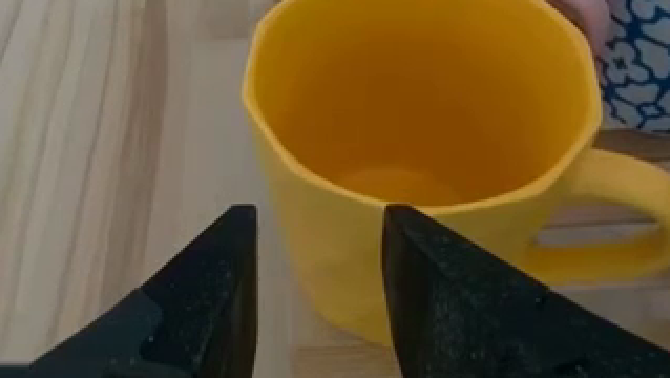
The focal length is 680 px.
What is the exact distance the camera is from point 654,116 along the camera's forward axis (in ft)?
0.907

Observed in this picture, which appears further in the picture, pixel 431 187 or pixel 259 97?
pixel 431 187

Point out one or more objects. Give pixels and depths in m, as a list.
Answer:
- faceted glossy orange mug (433,139): 0.240 m

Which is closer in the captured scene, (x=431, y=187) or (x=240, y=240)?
(x=240, y=240)

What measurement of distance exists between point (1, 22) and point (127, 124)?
0.189 meters

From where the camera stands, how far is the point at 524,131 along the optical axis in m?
0.203

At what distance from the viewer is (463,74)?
0.214 meters

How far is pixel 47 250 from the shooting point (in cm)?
44.2

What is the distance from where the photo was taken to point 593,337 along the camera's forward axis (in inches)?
2.72

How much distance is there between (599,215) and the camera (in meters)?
0.267

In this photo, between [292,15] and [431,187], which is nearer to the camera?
[292,15]

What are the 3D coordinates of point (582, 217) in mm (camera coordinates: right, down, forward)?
(92, 10, 266)

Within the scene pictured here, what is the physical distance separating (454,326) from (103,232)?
40.9 cm

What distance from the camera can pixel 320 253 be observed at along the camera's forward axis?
18.6cm

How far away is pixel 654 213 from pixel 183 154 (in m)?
0.369

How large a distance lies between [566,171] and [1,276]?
0.389 meters

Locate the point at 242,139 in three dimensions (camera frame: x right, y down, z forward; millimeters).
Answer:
(-69, -37, 497)

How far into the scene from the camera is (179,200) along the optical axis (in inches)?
18.40
